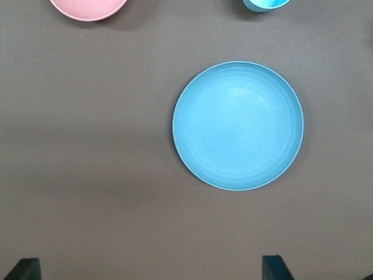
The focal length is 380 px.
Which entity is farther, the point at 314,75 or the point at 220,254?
the point at 220,254

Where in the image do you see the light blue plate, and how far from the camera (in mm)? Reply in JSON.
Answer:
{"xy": [239, 126], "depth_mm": 594}

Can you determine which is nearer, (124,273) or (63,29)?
(63,29)

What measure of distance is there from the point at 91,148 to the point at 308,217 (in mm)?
369

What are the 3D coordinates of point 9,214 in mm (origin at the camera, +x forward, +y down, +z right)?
(627, 126, -299)

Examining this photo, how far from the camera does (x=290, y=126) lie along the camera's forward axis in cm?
58.9

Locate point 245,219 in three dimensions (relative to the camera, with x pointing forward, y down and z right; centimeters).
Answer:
(61.7, 12.9, 9.6)

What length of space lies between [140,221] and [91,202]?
0.281ft

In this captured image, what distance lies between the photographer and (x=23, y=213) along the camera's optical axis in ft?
2.055

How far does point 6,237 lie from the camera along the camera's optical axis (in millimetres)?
632

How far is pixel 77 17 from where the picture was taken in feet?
1.751

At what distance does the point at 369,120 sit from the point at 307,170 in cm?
12.4

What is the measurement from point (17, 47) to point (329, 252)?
0.605 meters

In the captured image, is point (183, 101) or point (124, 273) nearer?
point (183, 101)

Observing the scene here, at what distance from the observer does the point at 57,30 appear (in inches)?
22.97

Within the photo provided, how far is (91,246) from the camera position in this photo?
2.069 feet

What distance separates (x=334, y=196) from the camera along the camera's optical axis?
608 mm

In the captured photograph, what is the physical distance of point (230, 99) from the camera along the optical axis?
588 millimetres
